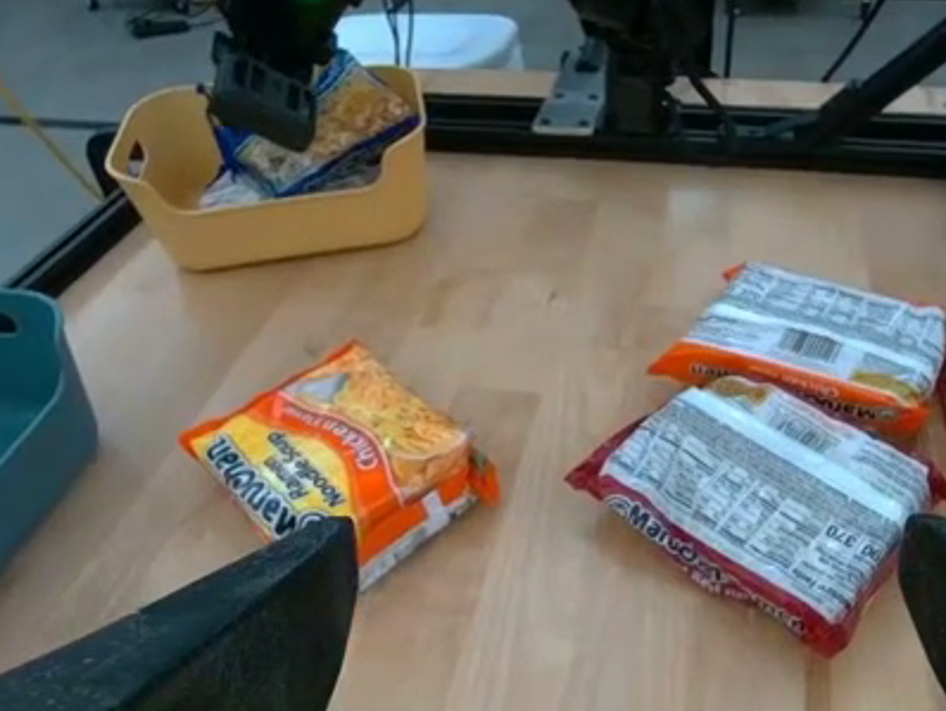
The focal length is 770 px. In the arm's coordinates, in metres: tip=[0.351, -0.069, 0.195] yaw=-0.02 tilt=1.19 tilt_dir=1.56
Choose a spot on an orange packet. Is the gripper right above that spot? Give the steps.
Orange packet: pixel (802, 334)
Spot straight below the gripper: below the picture
Offset right in the picture ≈ 0.112 m
Offset up in the picture ≈ 0.262 m
Picture right, in the arm's axes = (cos(yaw), sin(yaw)) = (cos(-0.02), sin(-0.02)) = (1.000, -0.020)
Picture up, in the arm's axes = (-sin(yaw), cos(yaw)) = (0.020, 1.000)
Move = offset right · picture right + offset up · picture up = 0.112 · (1.000, -0.020) + 0.262 · (0.020, 1.000) = (0.117, 0.260) m
New position = tip + move = (0.351, -0.069) + (0.117, 0.260) = (0.468, 0.191) m
Length of the move = √(0.117² + 0.260²) = 0.285 m
Lined up (within 0.02 m)? 0.285 ≥ 0.02, so no
